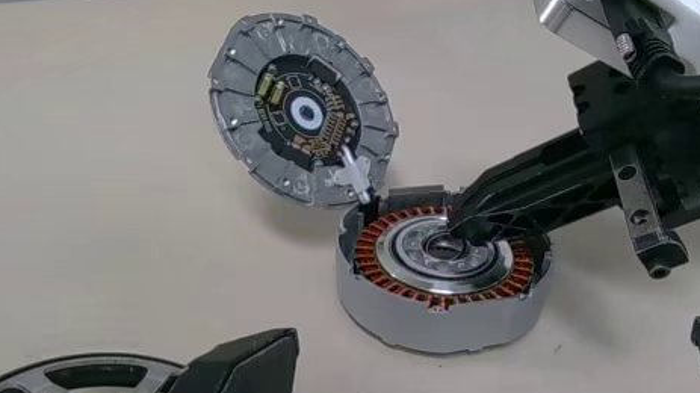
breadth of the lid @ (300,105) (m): 0.082
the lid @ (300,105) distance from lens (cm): 25.1
